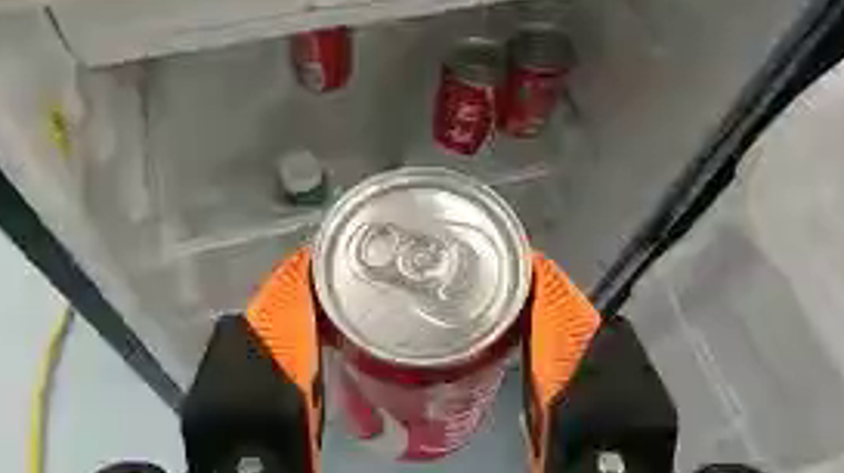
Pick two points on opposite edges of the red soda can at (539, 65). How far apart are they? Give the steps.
True size ~ 10.1 cm
Edges: (531, 135), (544, 25)
Size in pixels = sqrt((544 - 531)**2 + (135 - 25)**2) = 111 px
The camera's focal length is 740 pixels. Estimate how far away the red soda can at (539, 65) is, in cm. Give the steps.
Depth = focal length * true size / size in pixels = 740 * 10.1 / 111 = 67.3 cm
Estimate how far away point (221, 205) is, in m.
0.678
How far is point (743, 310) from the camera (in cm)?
43.9
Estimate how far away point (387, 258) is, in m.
0.185
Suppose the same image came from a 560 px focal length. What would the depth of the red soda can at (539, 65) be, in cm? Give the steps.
Depth = focal length * true size / size in pixels = 560 * 10.1 / 111 = 51.0 cm
